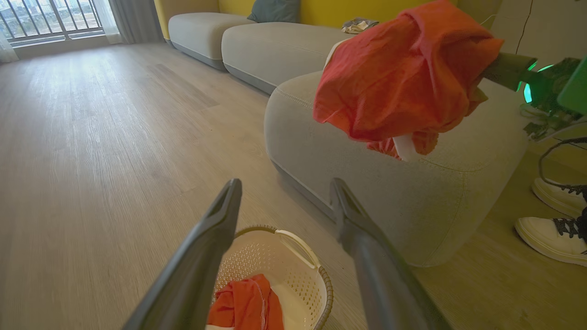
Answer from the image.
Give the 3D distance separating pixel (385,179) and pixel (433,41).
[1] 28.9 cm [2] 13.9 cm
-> [1]
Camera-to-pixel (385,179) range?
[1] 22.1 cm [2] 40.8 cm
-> [2]
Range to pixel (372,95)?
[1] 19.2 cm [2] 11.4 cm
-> [1]
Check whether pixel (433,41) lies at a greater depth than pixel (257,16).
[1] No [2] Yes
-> [1]
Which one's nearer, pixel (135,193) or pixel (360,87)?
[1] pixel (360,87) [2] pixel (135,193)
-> [1]
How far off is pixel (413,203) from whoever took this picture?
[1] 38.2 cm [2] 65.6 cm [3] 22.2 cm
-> [1]
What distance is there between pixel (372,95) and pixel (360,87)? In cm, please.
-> 1.3 cm
